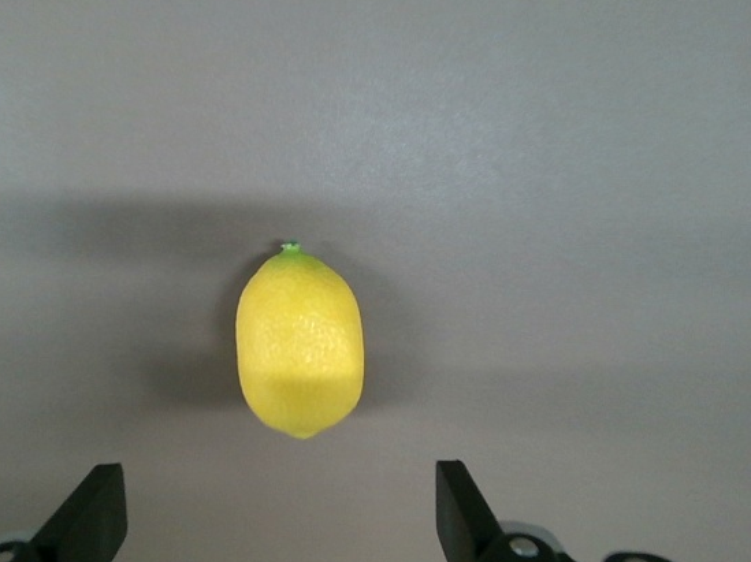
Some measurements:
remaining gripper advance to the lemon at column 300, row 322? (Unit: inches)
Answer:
2.6 inches
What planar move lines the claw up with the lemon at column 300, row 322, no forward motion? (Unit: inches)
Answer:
Right: 0.2 inches; up: 1.3 inches
